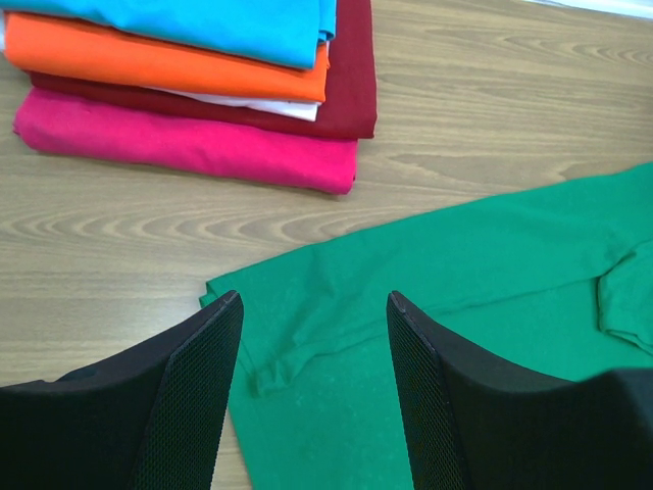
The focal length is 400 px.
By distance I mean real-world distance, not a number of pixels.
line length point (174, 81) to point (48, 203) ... 14.4 centimetres.
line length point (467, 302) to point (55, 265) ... 33.9 centimetres.
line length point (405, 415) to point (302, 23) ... 27.2 centimetres.
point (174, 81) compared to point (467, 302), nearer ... Point (174, 81).
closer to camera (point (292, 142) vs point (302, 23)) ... Point (302, 23).
